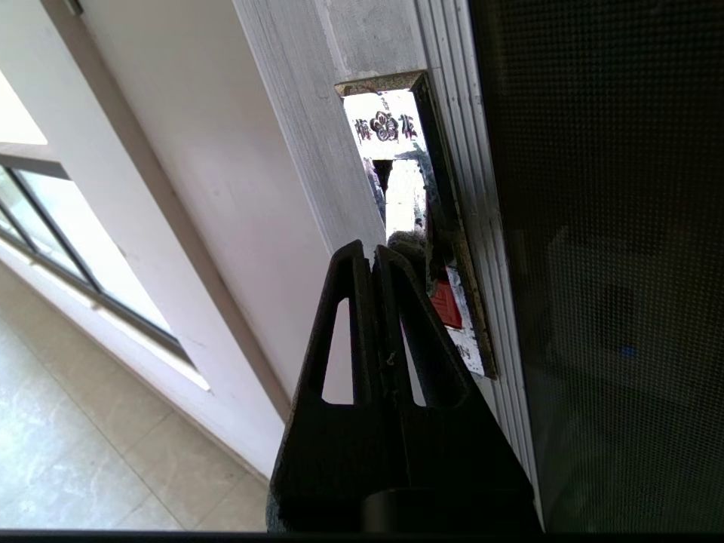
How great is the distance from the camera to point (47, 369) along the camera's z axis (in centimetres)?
275.0

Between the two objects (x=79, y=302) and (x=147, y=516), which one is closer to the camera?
(x=147, y=516)

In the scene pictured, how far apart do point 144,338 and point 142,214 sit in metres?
1.14

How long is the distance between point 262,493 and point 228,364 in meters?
0.88

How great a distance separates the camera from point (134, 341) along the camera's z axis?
6.357 feet

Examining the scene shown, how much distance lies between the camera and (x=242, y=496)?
180.3 centimetres

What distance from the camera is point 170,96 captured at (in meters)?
0.64

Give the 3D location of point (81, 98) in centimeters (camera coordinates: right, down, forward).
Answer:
(-46.0, -28.4, 76.3)

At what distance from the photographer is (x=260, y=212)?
0.67m

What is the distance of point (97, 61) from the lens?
27.73 inches

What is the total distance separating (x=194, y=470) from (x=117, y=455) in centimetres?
44.4

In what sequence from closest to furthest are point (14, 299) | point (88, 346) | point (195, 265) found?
point (195, 265), point (88, 346), point (14, 299)

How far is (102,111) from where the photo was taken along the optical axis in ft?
2.42

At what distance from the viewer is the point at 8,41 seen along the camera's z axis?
83.5 cm

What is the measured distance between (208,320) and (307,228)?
534mm

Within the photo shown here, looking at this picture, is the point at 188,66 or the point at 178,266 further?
the point at 178,266

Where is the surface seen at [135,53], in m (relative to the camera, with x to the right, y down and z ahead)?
(-0.306, -0.294, 0.634)
